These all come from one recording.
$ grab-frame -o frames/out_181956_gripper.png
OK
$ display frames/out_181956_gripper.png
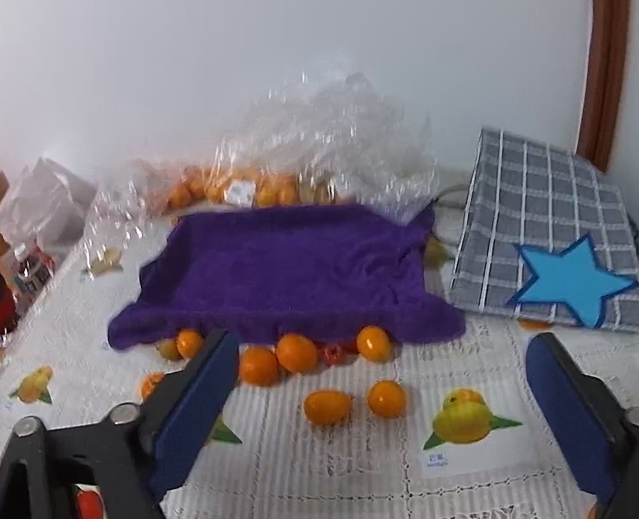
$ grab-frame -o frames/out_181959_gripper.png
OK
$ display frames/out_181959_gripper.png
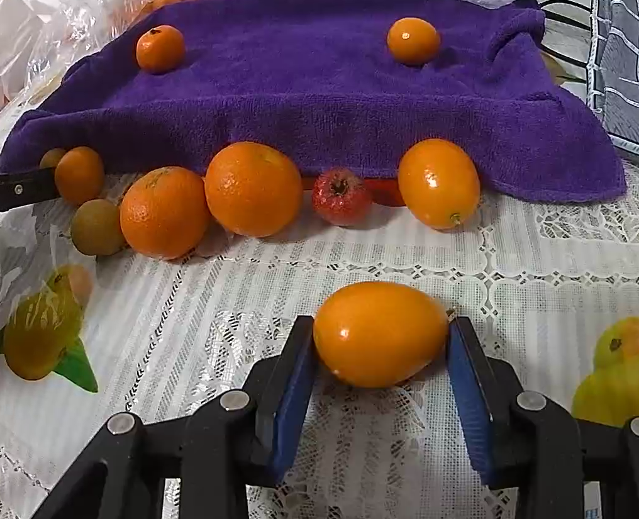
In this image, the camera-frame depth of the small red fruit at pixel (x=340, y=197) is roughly 5.8 inches.
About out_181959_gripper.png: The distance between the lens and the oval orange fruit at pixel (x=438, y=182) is 5.4 inches.
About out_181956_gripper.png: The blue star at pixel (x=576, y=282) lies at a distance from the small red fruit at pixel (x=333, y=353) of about 11.2 inches.
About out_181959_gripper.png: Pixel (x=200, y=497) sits 2.2 inches from the camera.
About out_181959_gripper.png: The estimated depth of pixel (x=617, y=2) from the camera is 7.2 inches.
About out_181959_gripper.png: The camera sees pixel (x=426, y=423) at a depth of 4.2 inches.
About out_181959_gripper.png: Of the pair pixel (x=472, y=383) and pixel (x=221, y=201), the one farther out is pixel (x=221, y=201).
